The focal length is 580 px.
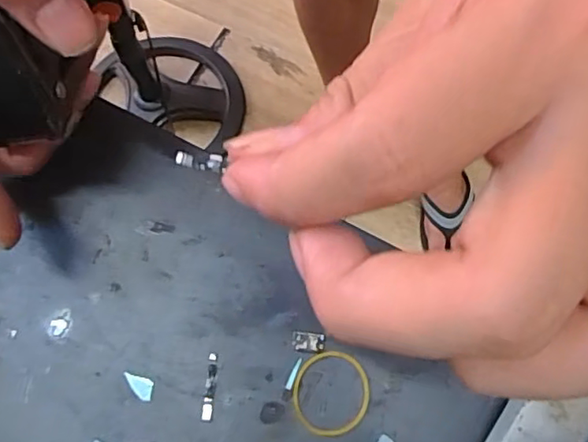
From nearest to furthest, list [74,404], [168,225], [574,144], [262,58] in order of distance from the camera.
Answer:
[574,144], [74,404], [168,225], [262,58]

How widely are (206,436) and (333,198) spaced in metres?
0.127

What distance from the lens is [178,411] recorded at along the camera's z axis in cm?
21.2

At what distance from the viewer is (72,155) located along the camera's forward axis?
24.7 cm

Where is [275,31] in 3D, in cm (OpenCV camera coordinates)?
(-3.9, -40.3, 121.7)

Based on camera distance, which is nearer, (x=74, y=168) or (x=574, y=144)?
(x=574, y=144)

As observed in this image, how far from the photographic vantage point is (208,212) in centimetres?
24.0

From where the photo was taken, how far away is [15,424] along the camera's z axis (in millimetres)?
213

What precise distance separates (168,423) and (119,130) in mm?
122

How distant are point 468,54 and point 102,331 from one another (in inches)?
6.83

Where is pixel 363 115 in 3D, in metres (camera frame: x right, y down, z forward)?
(0.014, -0.020, 0.111)

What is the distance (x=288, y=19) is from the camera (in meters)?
1.223

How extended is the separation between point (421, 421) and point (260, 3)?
1.155 meters

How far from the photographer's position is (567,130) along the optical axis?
4.20 inches

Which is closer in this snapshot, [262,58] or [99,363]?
[99,363]

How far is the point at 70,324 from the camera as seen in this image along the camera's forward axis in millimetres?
225

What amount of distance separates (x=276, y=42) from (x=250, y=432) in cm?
110.0

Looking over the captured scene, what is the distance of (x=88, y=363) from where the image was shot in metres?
0.219

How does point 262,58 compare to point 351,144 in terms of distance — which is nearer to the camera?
point 351,144

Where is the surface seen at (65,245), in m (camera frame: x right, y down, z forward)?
(-0.091, 0.010, 0.235)

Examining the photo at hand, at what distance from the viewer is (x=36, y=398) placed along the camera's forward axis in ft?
0.706

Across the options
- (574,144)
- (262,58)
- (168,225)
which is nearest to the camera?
(574,144)
